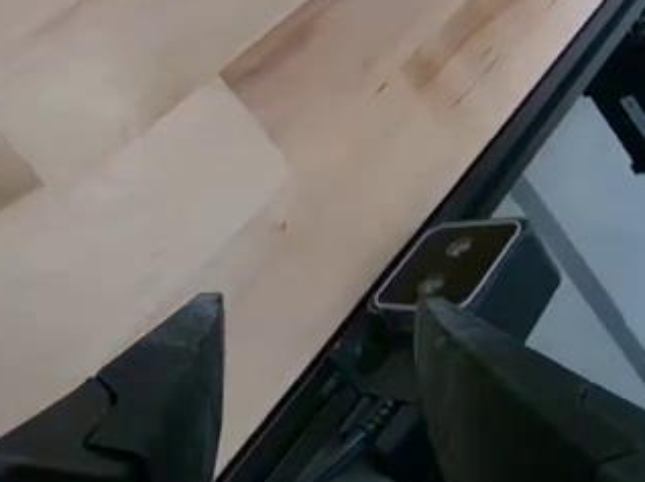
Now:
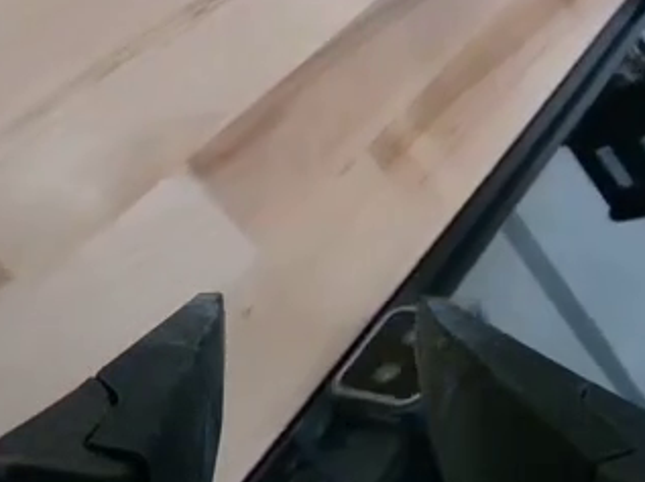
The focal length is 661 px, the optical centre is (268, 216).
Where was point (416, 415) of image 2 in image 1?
hidden
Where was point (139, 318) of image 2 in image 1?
[173, 230]
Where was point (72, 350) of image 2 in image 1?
[105, 261]
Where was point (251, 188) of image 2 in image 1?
[285, 102]
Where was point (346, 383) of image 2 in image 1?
[387, 299]
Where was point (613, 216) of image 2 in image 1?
[635, 169]
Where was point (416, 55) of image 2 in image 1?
out of view
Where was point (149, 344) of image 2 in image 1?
on the gripper
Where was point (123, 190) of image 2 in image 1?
[154, 99]
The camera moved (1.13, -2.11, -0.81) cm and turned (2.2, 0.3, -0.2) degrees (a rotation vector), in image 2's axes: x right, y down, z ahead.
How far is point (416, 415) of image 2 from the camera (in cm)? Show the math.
Match in image 1: hidden, so can't triangulate
Depth ≈ 19.8 cm
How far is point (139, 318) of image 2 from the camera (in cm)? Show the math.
Match in image 1: (173, 230)
Lens distortion: small
Without the rotation = (173, 230) rotated by (-2.2, -0.3, 0.2) degrees = (169, 255)
Shift in y = 255 - 318 = -63 px
Pixels from centre = 255 - 216 = 39 px
Depth = (focal length · move down - pixels from centre · move ahead) / shift = (661 · (-2.11) - 39 · (-0.81)) / (-63) = (-1394.71 - (-31.59)) / (-63) = -1363.12 / (-63) = 21.6 cm
